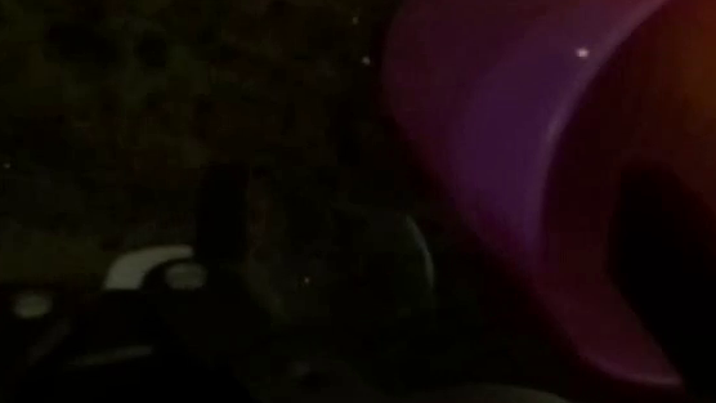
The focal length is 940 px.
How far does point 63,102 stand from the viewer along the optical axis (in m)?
0.20

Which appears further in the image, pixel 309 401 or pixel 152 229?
pixel 152 229

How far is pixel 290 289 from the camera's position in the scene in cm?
23.7

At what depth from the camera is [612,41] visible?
0.14 m

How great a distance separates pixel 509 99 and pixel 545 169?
0.68 inches

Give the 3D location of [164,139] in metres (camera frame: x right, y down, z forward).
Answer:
(-0.044, -0.014, 0.209)

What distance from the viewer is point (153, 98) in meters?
0.20

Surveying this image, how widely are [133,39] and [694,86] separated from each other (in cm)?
11.6

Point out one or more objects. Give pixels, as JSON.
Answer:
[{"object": "purple cup", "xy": [611, 98]}]

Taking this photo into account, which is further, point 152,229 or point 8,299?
point 152,229

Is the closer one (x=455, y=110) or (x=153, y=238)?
(x=455, y=110)

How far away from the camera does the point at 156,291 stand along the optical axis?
118mm

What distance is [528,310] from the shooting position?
0.27 m

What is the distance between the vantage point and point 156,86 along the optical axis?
20.3 cm

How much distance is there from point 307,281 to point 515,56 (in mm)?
97

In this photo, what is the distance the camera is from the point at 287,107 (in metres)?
0.22

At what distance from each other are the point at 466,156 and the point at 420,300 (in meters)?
0.09

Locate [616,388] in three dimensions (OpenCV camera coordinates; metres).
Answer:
(0.074, 0.054, 0.291)
